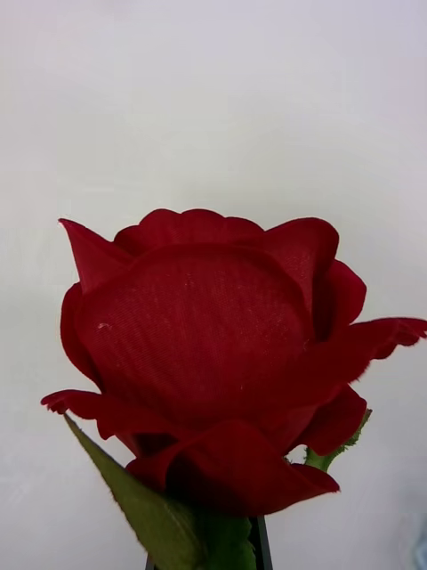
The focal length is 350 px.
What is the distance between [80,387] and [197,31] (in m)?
0.241

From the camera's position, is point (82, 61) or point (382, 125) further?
point (382, 125)

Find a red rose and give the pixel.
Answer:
[210,357]

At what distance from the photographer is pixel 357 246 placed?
235 millimetres

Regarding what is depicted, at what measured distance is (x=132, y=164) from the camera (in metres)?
0.212

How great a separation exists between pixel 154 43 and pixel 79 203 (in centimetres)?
12.1

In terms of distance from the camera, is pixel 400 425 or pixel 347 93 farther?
pixel 347 93

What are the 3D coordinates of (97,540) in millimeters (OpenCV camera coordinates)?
(-59, 132, 179)

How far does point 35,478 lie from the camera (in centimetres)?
17.7

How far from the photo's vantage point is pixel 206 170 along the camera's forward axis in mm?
221

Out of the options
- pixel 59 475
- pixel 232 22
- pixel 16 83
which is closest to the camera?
pixel 59 475

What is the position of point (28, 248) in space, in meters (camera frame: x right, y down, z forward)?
(-0.102, -0.021, 0.193)

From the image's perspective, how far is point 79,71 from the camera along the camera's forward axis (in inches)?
8.43

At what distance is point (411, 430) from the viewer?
0.733 ft

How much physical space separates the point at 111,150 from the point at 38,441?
0.168m

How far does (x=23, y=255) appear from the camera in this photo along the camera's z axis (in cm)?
19.2

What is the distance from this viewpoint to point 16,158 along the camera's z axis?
0.653ft
